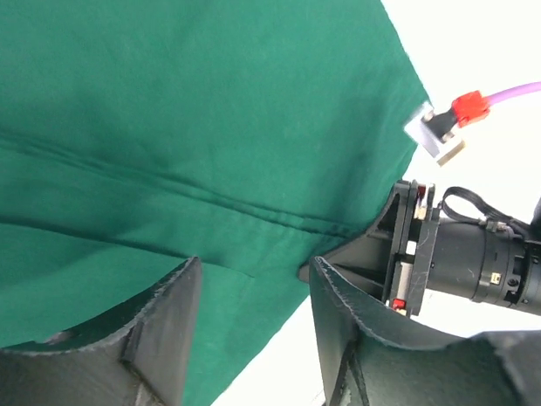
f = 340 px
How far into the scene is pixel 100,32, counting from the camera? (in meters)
About 0.132 m.
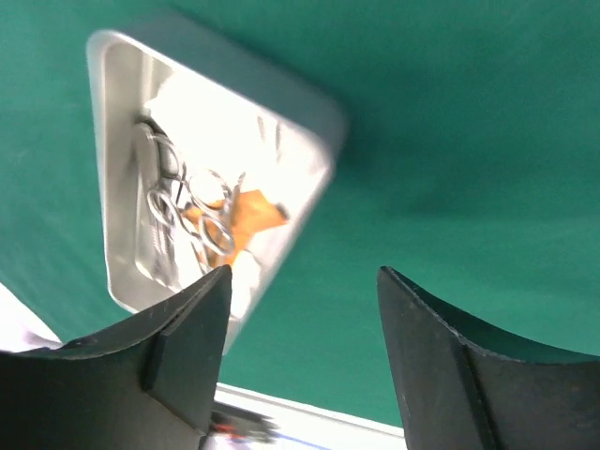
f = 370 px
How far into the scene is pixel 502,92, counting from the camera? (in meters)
About 0.113 m.
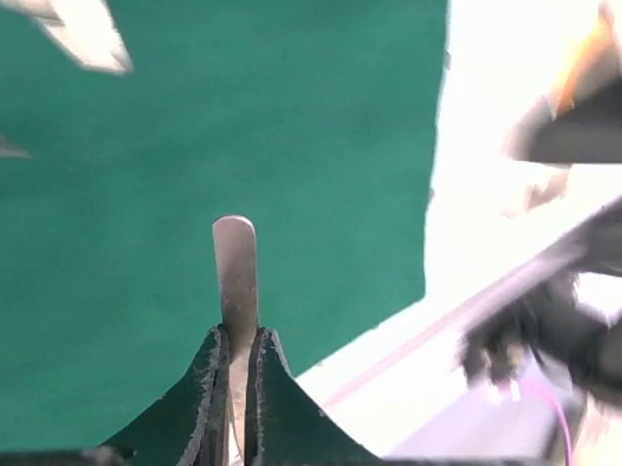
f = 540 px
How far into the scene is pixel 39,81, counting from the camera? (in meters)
About 0.172 m.
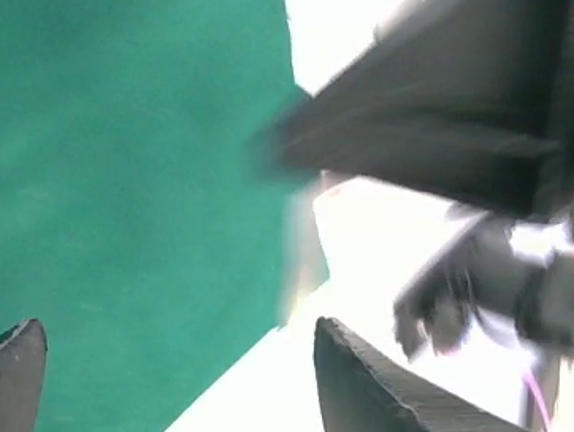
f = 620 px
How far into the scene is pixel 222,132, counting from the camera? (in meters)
About 0.301 m.
